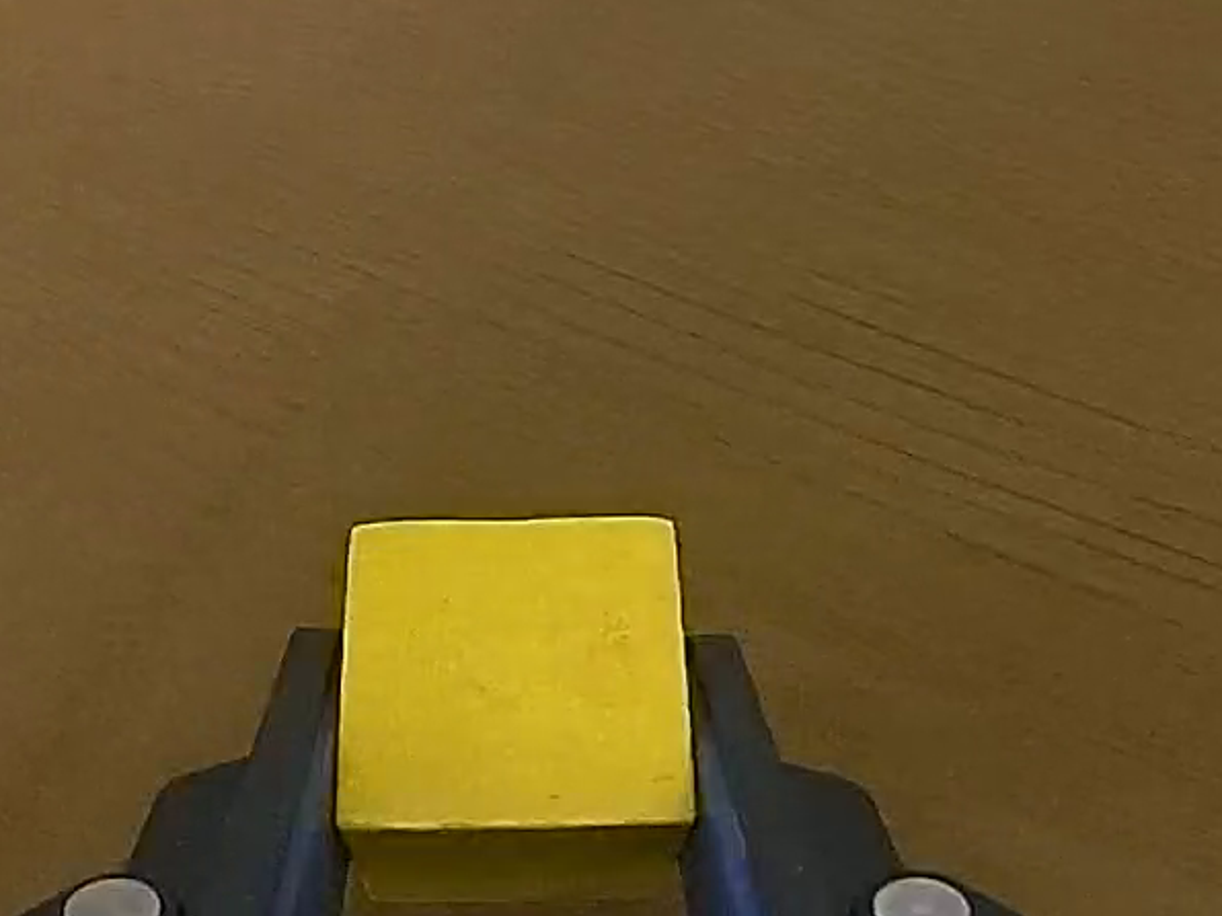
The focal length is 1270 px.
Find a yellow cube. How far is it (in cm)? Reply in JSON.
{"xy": [514, 701], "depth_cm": 10.5}
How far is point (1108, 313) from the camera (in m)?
0.192
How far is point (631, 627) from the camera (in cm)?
10.9
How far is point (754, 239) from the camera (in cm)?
21.3
